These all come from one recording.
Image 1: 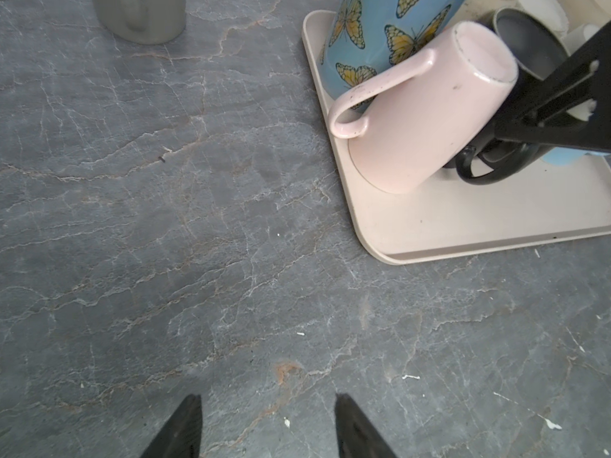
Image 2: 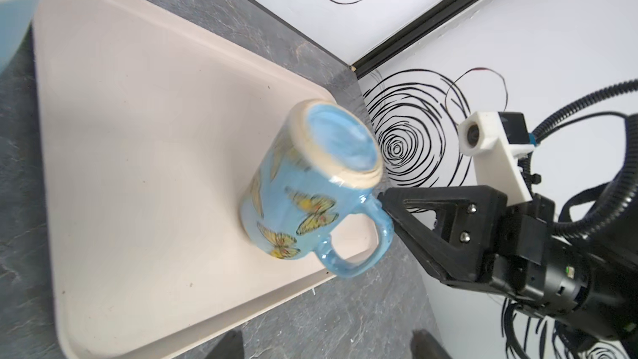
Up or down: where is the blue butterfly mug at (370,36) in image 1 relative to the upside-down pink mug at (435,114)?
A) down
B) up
B
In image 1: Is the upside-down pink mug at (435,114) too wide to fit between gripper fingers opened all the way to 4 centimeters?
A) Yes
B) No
A
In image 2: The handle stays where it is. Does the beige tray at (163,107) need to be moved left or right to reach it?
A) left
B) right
B
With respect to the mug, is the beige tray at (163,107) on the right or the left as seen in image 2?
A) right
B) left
B
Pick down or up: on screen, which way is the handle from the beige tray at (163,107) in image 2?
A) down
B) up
A
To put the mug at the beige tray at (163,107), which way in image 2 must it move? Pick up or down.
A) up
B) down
A
